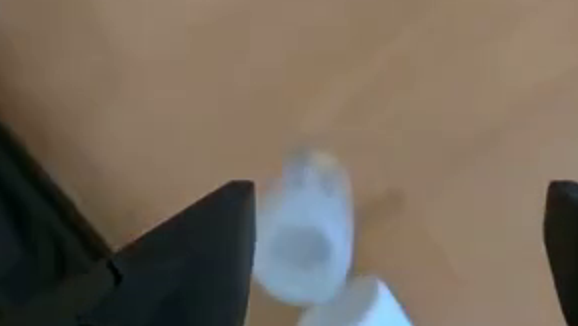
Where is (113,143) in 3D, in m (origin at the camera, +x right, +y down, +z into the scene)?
(-0.059, -0.007, 0.221)

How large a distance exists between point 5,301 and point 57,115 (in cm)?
6.4

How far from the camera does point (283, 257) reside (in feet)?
0.718

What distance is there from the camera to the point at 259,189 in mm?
229

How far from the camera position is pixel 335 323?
0.219m

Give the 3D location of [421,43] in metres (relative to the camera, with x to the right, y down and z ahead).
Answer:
(0.044, -0.040, 0.209)

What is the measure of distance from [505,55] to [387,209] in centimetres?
6.6

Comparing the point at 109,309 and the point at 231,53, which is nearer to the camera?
the point at 109,309

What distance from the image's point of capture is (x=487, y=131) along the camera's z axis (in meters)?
0.217

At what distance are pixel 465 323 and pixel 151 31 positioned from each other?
5.95 inches

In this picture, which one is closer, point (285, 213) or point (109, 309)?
point (109, 309)

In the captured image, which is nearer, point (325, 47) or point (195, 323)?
point (195, 323)

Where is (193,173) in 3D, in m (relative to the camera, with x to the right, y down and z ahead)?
(-0.032, 0.003, 0.223)

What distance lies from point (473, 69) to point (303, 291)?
0.094 metres

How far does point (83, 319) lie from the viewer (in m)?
0.064

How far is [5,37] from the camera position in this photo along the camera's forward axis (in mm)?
211

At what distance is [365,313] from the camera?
0.708 ft

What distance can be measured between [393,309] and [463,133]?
0.064m

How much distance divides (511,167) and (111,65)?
139mm

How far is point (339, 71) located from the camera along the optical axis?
0.695ft

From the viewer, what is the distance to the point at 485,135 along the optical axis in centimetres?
21.8
